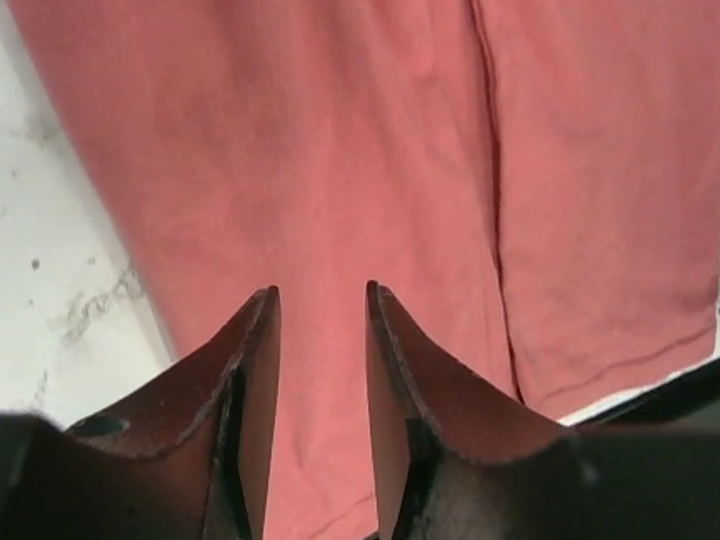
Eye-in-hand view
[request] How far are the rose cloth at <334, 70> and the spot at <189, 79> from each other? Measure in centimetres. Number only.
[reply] 4.4
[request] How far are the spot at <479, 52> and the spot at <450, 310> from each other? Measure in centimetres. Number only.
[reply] 10.3
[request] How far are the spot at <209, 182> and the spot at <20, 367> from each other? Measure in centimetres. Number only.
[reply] 7.9
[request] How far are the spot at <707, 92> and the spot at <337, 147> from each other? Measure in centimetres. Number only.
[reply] 17.3
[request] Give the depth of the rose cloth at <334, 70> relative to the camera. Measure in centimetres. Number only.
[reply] 19.2
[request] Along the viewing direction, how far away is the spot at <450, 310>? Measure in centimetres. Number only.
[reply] 26.6
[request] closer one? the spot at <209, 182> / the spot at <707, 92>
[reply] spot at <209, 182>
